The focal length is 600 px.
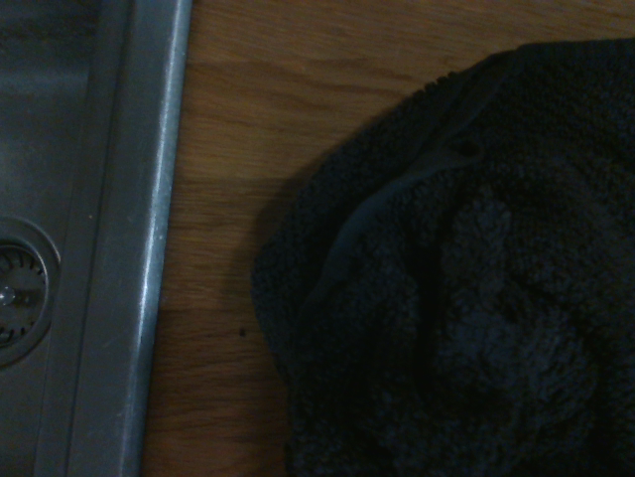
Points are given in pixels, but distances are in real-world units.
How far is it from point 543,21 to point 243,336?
16.7 centimetres

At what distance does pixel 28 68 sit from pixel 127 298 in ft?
0.39

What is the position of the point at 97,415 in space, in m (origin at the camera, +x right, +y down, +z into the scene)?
(-0.080, 0.066, 0.219)

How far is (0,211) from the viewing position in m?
0.26

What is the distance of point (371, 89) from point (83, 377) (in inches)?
6.10

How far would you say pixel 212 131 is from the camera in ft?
0.82

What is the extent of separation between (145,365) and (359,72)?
0.14 m

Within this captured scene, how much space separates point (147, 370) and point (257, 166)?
8.9 centimetres

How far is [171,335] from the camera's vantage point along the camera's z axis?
0.24 m

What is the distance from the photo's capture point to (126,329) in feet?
0.74

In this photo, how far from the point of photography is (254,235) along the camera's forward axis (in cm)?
23.8

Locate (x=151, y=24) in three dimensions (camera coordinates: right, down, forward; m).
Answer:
(-0.068, -0.085, 0.248)

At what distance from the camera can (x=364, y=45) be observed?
0.24 m

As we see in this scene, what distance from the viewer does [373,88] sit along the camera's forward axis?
24.1 cm

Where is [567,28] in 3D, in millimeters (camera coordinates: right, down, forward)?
(94, -78, 231)

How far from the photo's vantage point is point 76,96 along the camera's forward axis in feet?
0.85

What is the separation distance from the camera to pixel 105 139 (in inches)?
9.59

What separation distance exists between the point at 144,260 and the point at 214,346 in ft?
0.14
